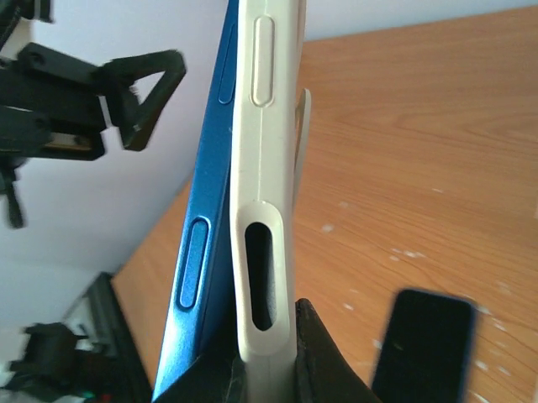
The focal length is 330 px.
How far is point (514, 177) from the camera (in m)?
0.32
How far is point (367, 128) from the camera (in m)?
0.48
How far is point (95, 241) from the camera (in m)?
0.75
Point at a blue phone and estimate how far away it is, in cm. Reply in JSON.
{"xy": [203, 289], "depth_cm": 7.1}
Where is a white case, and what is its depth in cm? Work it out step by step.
Location: (264, 170)
Edge pixels: (230, 198), (293, 202)
Apparent size = √((293 − 230)² + (202 − 198)²) = 63 px
Physical size ≈ 1.2 cm
Distance from the camera = focal length × physical size / apparent size = 330 × 1.2 / 63 = 6.3 cm
